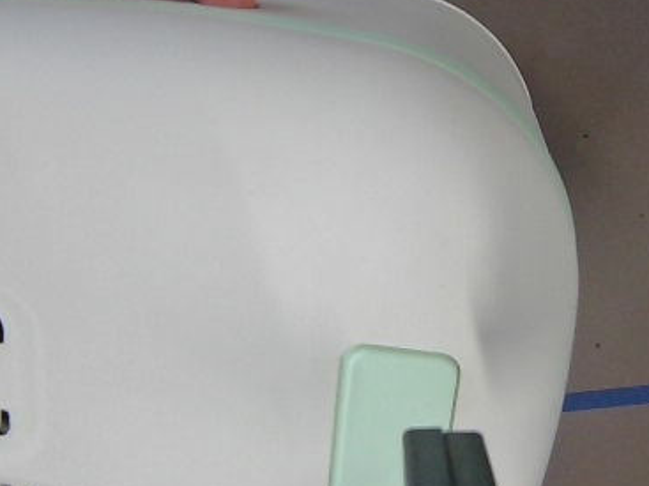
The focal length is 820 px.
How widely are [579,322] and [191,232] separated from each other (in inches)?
9.57

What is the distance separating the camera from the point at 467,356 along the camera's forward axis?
0.17 meters

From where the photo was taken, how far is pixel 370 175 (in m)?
0.16

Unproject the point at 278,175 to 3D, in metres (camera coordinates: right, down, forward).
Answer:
(-0.009, -0.014, 0.166)

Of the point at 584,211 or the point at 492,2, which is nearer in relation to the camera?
the point at 492,2

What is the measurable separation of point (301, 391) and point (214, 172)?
51 mm

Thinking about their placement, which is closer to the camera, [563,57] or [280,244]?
[280,244]

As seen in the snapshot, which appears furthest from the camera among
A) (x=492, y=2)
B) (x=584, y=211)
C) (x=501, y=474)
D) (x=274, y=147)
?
(x=584, y=211)

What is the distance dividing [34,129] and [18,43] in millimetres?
19

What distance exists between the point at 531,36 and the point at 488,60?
73 mm

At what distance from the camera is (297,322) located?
0.18m

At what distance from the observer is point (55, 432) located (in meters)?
0.20

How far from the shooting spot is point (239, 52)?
0.564 ft

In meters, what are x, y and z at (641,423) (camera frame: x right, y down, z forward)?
(0.147, 0.084, 0.380)

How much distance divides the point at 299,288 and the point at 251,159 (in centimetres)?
2.9

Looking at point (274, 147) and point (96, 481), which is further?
point (96, 481)

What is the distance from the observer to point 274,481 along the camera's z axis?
7.61 inches

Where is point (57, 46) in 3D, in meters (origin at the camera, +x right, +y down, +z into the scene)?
(-0.056, -0.041, 0.175)

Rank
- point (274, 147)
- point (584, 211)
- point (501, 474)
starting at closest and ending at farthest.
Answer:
point (274, 147) < point (501, 474) < point (584, 211)

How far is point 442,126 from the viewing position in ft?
0.55

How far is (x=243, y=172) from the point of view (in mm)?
167

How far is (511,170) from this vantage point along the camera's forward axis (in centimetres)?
17.0

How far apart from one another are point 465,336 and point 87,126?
90 millimetres
